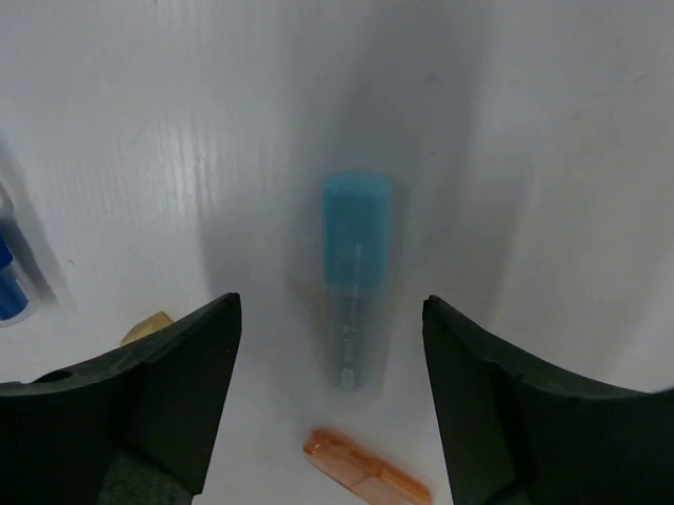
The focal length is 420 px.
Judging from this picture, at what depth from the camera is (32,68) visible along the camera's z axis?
14.0 centimetres

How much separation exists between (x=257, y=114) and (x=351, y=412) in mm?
153

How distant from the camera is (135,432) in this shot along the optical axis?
75 millimetres

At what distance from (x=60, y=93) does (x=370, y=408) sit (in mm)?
188

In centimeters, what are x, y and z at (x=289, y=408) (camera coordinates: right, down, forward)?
(-3.0, 8.4, 21.6)

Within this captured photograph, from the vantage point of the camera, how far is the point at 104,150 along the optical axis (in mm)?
153

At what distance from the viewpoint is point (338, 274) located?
15.3 centimetres

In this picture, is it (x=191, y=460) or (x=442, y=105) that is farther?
(x=442, y=105)

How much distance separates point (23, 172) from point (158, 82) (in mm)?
72

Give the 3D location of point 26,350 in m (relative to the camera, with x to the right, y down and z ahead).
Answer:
(-0.168, 0.054, 0.215)

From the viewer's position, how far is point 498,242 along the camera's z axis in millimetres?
155

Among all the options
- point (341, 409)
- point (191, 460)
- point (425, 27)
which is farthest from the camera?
point (341, 409)

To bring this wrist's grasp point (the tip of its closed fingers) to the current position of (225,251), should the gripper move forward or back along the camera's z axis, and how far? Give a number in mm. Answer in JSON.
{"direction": "forward", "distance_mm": 21}

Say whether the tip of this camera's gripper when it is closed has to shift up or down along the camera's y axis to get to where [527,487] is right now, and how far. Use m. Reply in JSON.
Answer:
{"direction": "down", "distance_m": 0.020}

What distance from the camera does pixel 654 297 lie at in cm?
16.0

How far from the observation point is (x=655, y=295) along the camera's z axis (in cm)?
16.0

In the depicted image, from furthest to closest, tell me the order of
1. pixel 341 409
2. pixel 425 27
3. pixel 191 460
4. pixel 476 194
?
1. pixel 341 409
2. pixel 476 194
3. pixel 425 27
4. pixel 191 460

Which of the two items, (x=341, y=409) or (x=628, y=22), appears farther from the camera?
(x=341, y=409)

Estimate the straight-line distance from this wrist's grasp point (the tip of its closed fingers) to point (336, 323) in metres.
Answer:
0.023

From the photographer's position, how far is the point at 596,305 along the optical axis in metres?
0.165

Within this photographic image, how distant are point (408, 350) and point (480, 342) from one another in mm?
93

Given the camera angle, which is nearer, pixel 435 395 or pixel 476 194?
pixel 435 395

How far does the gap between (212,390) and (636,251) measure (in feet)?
0.509

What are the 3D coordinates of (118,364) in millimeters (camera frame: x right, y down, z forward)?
(-46, 23, 83)

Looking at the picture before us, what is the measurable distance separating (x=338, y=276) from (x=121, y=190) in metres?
0.091

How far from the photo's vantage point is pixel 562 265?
158mm

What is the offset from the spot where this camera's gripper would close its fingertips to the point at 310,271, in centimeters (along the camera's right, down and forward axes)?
(-0.9, -1.0, 2.1)
